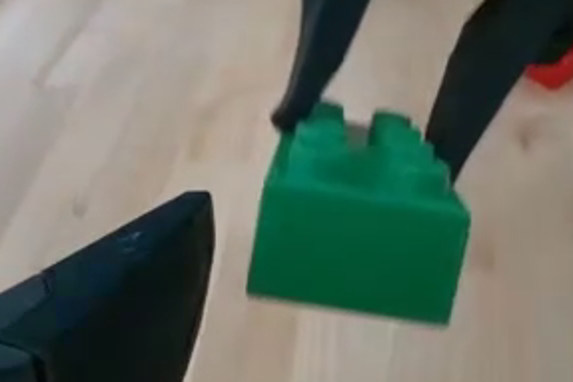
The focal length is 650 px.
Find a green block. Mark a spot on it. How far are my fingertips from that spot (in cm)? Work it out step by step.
Where the fingertips would meet: at (408, 231), depth: about 11.0 cm
Green block: at (364, 213), depth: about 10.4 cm
Ahead = object depth - fingertip depth = 10.4 - 11.0 = -0.6 cm
Right of the fingertips: about -0.8 cm
Down from the fingertips: about -0.4 cm
Total distance = sqrt(ahead^2 + right^2 + down^2) = sqrt((-0.6)^2 + (-0.8)^2 + (-0.4)^2) = 1.1 cm
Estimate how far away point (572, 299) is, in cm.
29.8
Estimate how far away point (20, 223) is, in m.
0.387
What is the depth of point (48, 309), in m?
0.067
